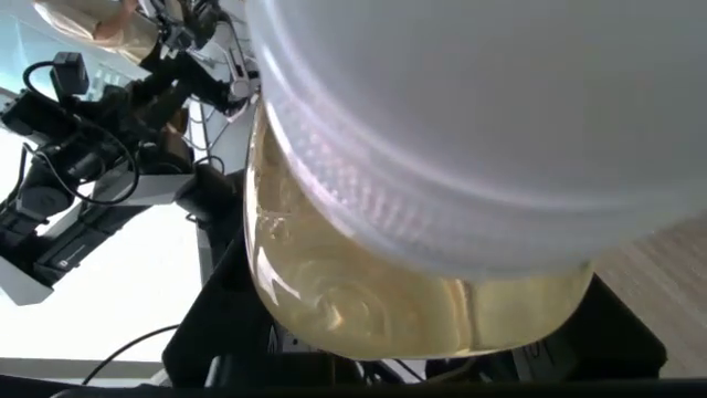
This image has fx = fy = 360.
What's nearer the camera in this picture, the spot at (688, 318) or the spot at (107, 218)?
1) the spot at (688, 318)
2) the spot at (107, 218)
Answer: 1
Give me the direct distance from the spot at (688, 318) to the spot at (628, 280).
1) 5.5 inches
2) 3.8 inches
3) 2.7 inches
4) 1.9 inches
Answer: 4
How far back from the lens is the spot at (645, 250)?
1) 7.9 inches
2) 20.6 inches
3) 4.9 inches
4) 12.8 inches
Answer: 4
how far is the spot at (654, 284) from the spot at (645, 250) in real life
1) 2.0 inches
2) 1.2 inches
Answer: 2
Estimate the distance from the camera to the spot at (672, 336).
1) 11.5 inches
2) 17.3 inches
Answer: 1
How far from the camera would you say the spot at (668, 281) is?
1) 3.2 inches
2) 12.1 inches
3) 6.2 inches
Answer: 2
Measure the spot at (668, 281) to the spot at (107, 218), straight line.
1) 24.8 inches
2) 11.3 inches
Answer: 1
